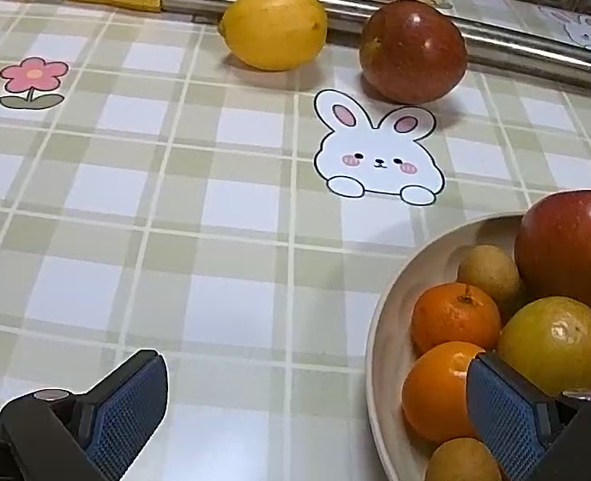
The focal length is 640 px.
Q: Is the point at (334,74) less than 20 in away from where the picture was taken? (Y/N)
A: Y
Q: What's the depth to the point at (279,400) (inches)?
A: Approx. 9.2 in
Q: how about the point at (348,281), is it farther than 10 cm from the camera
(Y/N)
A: Y
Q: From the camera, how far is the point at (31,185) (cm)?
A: Approx. 29.0 cm
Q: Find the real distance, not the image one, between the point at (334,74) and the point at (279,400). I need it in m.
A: Approx. 0.234 m
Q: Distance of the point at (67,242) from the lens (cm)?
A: Approx. 27.0 cm
